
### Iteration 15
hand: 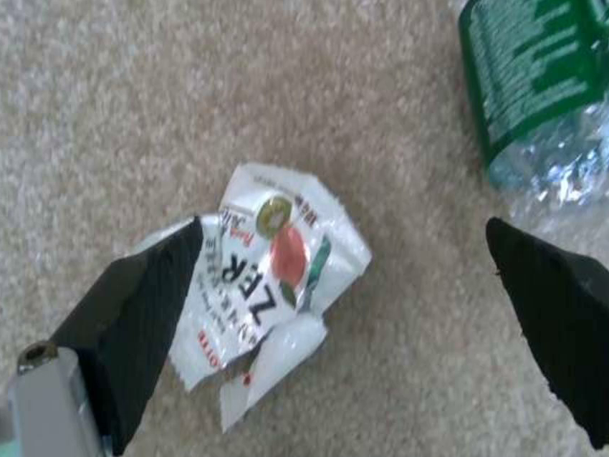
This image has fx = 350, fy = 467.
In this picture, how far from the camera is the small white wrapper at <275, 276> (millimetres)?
133 mm.
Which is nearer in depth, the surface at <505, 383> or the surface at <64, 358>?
The surface at <64, 358>.
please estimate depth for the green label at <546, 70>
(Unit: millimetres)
114 mm.
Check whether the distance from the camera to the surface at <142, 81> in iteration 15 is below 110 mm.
No.
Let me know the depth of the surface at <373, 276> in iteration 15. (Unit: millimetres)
140 mm.

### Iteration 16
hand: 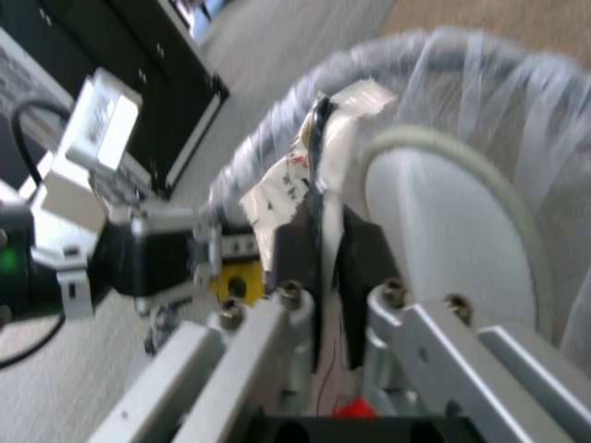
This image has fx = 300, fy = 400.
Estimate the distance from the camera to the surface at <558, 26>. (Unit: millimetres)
505 mm.
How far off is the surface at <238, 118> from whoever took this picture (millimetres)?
1229 mm.

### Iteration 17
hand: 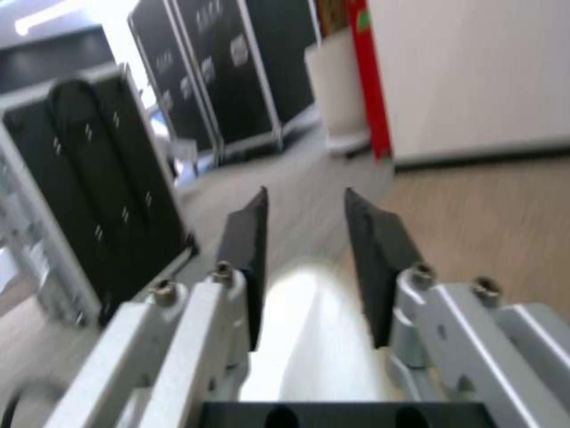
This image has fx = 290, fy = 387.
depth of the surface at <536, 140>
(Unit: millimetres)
870 mm.
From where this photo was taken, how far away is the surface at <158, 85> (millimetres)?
2531 mm.

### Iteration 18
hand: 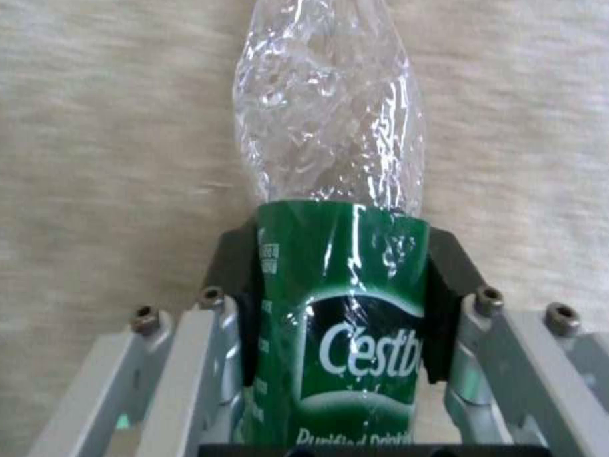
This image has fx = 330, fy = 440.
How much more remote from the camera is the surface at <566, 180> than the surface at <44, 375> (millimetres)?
31 mm.
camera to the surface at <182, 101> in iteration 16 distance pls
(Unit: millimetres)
1230 mm.
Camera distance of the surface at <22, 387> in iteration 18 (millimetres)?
118 mm.
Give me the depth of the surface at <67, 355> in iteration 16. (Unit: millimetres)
1077 mm.
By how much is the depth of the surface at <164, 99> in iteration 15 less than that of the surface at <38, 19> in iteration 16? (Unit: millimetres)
749 mm.
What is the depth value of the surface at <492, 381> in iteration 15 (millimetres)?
133 mm.
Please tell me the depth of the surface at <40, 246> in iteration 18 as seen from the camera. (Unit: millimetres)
120 mm.
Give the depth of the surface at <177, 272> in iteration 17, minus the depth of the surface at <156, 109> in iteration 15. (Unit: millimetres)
1176 mm.
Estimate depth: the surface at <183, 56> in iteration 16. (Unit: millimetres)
1201 mm.
